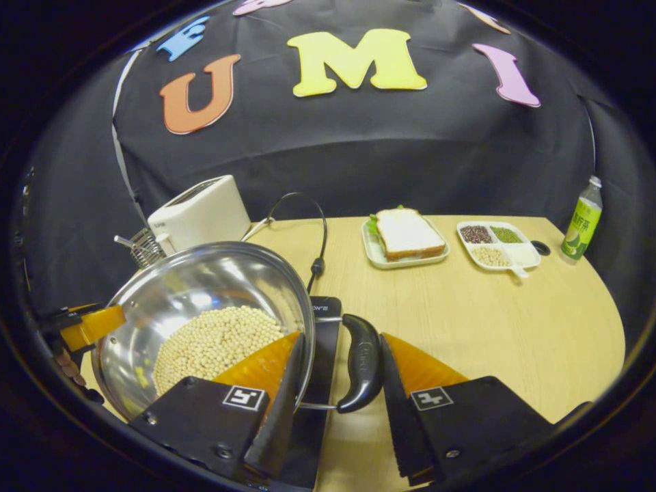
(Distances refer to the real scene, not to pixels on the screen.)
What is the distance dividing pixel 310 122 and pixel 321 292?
19.00 inches

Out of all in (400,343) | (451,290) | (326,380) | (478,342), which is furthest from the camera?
(451,290)

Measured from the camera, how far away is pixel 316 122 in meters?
0.497

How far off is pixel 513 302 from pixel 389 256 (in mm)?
225

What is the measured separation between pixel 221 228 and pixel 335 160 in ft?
1.146

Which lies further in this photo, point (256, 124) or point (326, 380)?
point (256, 124)

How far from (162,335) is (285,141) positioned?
1.843ft

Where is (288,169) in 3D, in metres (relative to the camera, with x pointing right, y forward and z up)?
(-0.112, 0.572, 0.239)

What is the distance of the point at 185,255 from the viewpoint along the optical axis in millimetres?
235

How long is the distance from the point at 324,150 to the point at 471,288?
1.631 feet

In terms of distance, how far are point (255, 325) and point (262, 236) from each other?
0.323m

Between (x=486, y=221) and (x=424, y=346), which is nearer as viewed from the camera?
(x=424, y=346)

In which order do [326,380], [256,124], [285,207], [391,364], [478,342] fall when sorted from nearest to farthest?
[391,364], [326,380], [478,342], [256,124], [285,207]

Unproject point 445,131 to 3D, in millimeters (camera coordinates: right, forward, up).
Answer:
(309, 455, 353)

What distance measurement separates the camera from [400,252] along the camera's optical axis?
13.33 inches

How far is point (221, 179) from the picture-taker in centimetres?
42.6

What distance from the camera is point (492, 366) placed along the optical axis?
0.545 ft

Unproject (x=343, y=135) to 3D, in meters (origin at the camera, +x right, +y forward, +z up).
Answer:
(0.037, 0.511, 0.328)

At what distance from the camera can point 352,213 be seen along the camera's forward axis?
0.637 meters

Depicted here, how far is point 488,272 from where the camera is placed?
0.982 feet

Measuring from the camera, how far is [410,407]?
0.057 metres

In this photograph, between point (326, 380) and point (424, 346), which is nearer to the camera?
point (326, 380)

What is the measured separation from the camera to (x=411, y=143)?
49.6cm
